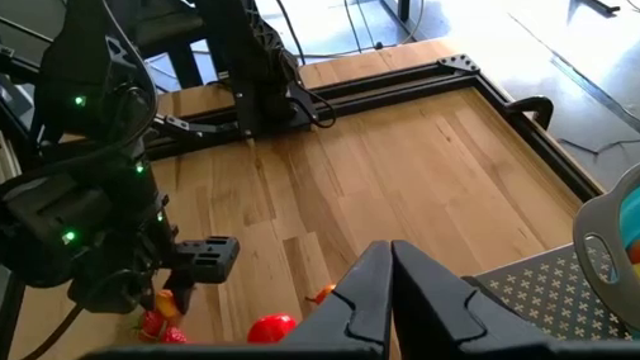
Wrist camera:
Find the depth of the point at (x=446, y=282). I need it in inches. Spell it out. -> three inches
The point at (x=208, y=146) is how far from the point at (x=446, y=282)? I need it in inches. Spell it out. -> twenty-five inches
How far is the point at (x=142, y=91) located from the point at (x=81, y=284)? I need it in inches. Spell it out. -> seven inches
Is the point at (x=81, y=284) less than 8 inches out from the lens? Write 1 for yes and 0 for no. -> 0
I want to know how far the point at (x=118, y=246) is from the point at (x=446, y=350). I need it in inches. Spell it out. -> fourteen inches
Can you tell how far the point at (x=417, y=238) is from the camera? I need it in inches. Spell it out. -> twenty-one inches
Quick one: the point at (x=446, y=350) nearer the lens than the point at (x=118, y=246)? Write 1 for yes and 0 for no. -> 1
